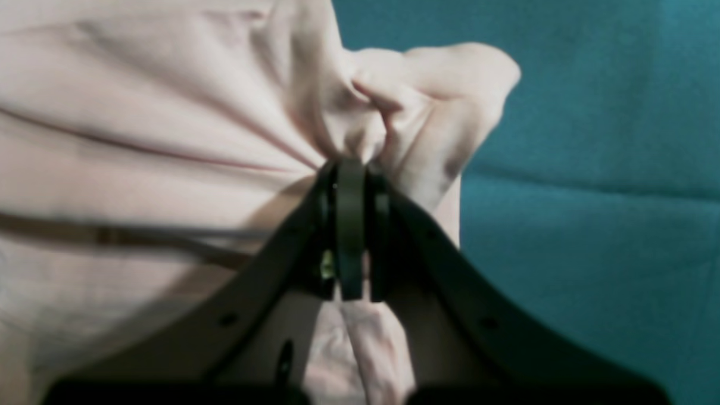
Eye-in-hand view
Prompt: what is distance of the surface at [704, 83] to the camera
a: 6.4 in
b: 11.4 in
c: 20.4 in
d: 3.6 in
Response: a

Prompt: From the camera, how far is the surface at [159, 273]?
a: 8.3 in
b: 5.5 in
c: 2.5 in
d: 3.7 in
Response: b

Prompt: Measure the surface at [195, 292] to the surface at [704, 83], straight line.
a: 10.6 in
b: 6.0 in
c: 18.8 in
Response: a

